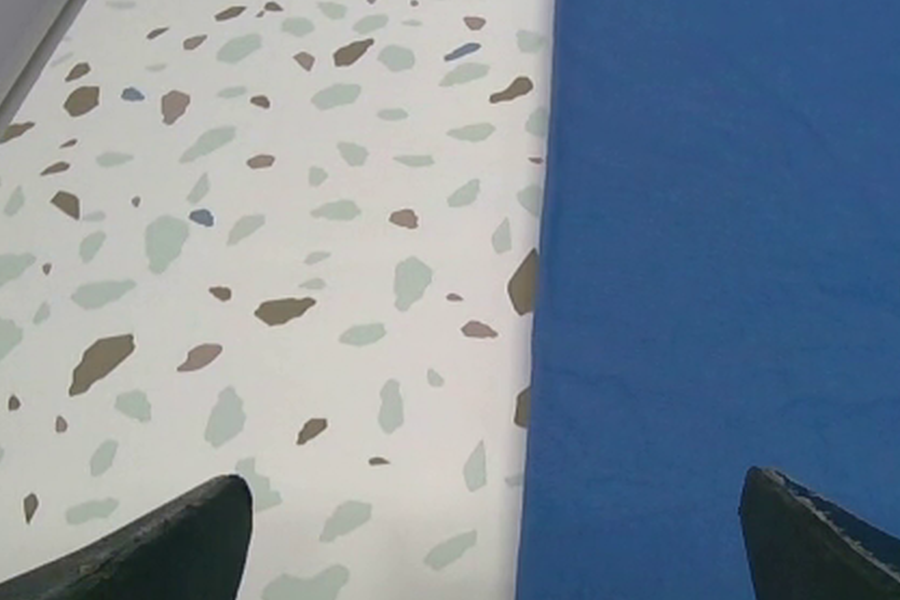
sideways move to the blue cloth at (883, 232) (centimetres): right 11.7
end effector approach distance the blue cloth (centimetres): 12.5
